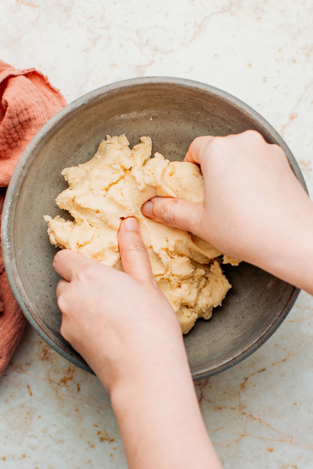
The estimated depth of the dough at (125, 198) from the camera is 20.1 inches.
